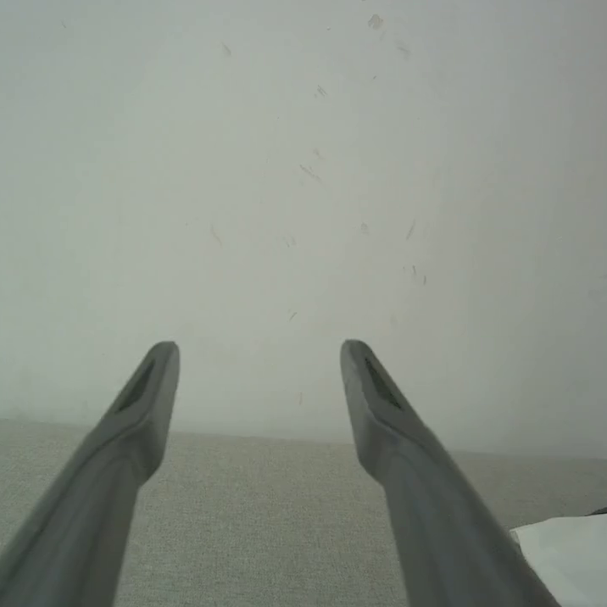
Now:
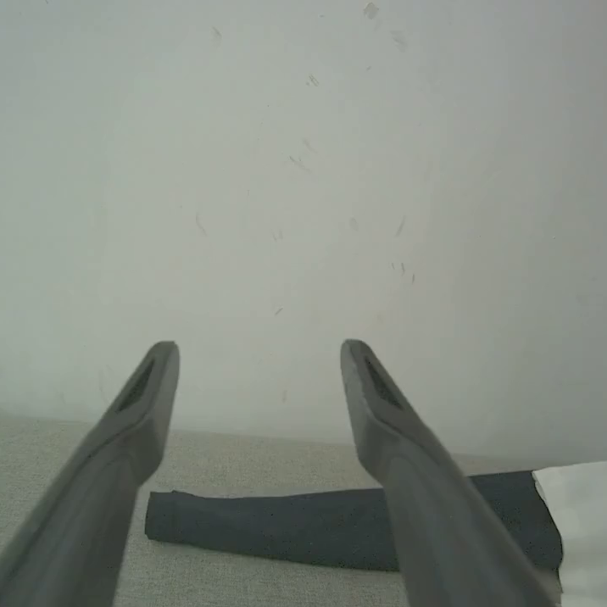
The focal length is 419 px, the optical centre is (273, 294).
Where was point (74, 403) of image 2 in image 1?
[96, 409]
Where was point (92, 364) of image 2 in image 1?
[113, 371]
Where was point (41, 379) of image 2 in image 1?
[64, 386]
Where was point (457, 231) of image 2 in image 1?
[464, 235]
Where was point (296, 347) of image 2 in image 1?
[309, 351]
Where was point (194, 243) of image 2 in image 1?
[209, 253]
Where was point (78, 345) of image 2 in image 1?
[99, 353]
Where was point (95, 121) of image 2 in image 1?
[113, 138]
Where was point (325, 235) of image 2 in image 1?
[335, 241]
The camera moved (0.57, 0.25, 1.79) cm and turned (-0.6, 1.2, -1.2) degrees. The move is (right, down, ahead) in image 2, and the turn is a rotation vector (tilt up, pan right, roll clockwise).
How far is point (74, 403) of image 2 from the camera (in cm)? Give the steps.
Same point in image 1: (96, 409)
Lens distortion: small
Without the rotation = (96, 409) rotated by (0.6, -1.2, 1.2) degrees = (84, 401)
Parallax in x = 84 − 74 = 10 px
Pixels from centre = 84 − 273 = -189 px
Depth = (focal length × move right − pixels from centre × move ahead) ÷ parallax = (419 × 0.57 − (-189) × 1.79) ÷ 10 = (238.83 − (-338.31)) ÷ 10 = 577.14 ÷ 10 = 57.7 cm
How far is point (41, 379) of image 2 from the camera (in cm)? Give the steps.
Same point in image 1: (64, 386)
Lens distortion: small
Without the rotation = (64, 386) rotated by (0.6, -1.2, 1.2) degrees = (52, 378)
Parallax in x = 52 − 41 = 11 px
Pixels from centre = 52 − 273 = -221 px
Depth = (focal length × move right − pixels from centre × move ahead) ÷ parallax = (419 × 0.57 − (-221) × 1.79) ÷ 11 = (238.83 − (-395.59)) ÷ 11 = 634.42 ÷ 11 = 57.7 cm
